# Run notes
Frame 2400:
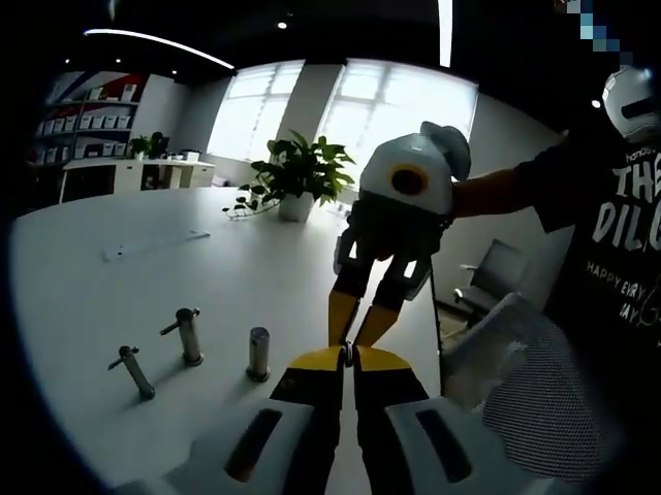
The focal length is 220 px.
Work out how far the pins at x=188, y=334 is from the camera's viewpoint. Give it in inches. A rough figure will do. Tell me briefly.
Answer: Looks like 6 inches.
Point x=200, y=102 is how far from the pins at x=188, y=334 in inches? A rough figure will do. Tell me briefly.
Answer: Roughly 215 inches.
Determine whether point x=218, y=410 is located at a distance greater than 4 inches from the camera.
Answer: Yes
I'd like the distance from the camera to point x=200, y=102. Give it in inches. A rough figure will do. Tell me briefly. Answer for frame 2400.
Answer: Its depth is about 126 inches.
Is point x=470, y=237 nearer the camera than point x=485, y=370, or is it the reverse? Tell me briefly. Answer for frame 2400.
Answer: Point x=485, y=370 is nearer the lens.
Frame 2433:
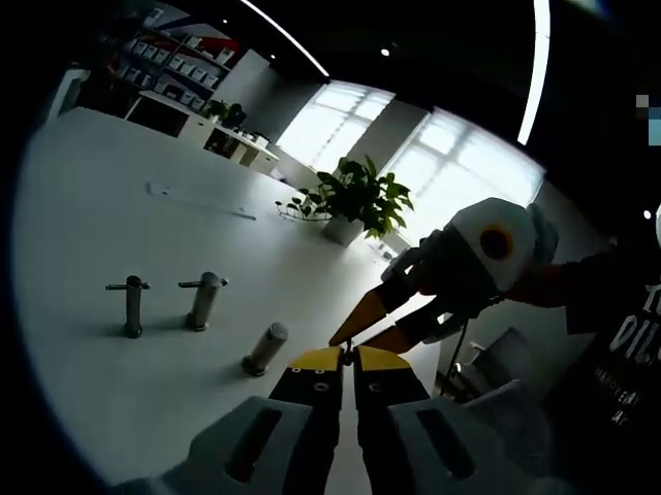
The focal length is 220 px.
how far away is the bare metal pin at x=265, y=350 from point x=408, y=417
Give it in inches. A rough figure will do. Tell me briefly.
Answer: The distance is about 6 inches.
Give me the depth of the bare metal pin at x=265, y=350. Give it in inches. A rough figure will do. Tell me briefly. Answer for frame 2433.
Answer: It's about 7 inches away.
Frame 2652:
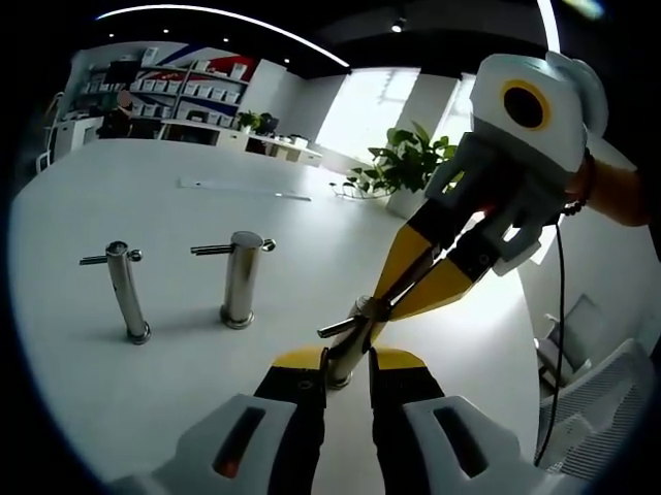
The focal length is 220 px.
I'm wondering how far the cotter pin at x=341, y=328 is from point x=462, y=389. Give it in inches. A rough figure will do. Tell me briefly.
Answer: They're about 6 inches apart.
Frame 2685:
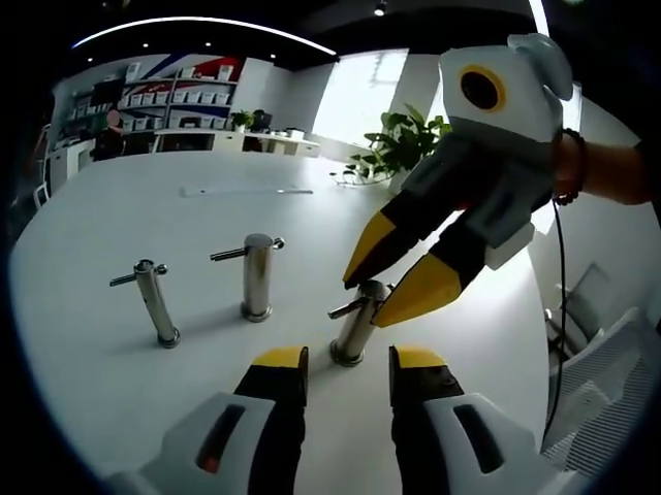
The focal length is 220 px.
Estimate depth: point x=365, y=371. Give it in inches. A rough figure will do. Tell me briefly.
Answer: It's 5 inches away.
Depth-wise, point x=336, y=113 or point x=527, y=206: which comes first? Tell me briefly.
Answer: That's point x=527, y=206.
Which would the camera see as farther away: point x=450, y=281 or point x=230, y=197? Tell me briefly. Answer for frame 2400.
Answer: Point x=450, y=281 is deeper.
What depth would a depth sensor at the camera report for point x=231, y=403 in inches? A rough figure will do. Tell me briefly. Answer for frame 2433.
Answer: It's about 5 inches away.
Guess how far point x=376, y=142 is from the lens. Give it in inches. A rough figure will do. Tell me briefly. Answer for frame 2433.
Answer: Somewhere near 108 inches.
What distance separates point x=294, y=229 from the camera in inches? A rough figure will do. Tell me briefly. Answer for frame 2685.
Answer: Approximately 12 inches.
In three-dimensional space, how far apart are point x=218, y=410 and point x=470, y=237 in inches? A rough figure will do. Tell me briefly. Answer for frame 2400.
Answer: Around 98 inches, point to point.
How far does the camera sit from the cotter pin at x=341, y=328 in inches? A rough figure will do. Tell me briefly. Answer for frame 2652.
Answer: Roughly 4 inches.
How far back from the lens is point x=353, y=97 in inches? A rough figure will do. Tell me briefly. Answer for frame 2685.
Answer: Roughly 120 inches.
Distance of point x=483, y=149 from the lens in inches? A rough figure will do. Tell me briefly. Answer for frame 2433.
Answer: That's 83 inches.
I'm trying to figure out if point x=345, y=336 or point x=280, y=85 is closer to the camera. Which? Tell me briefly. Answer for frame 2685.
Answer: Closer: point x=345, y=336
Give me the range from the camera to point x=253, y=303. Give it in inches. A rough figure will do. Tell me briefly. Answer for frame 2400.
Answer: Somewhere near 12 inches.
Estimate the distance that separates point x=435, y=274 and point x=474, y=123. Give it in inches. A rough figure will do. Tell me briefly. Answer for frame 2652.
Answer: Just about 4 inches.
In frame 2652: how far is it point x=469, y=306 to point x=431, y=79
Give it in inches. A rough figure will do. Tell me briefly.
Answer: They're about 128 inches apart.
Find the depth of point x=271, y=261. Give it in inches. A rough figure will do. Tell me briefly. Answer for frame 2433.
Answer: Roughly 16 inches from the viewpoint.
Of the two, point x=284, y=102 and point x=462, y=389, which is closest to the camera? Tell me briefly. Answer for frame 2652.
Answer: Point x=462, y=389, it seems.
